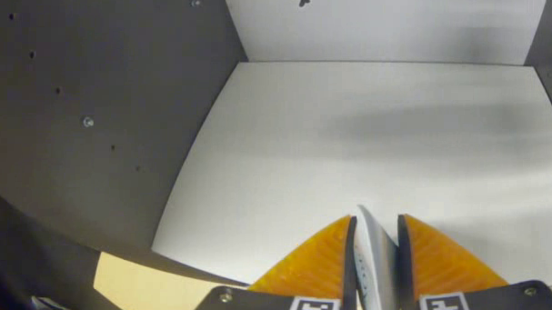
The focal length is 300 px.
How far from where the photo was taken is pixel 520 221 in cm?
15.1

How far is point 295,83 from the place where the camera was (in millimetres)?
290

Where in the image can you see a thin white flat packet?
(376, 275)

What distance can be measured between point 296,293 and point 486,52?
308 millimetres

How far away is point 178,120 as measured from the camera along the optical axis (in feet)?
0.870

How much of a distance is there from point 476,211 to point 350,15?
23.3 cm

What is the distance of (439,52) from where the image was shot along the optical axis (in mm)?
256

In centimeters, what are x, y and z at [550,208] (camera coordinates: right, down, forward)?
(18.5, 5.7, 14.3)

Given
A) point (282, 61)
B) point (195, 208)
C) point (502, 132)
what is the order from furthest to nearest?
point (282, 61) → point (195, 208) → point (502, 132)

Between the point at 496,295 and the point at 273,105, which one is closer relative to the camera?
the point at 496,295

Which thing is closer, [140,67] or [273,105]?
[140,67]

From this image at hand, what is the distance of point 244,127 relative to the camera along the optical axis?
275 millimetres

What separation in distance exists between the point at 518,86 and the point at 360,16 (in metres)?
0.177

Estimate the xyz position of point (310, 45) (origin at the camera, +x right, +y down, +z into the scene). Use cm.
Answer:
(3.3, -13.6, 30.5)

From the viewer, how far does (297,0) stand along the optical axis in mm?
258

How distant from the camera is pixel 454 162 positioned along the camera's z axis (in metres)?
0.193

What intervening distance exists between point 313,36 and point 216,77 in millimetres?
115

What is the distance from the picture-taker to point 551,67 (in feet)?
0.565
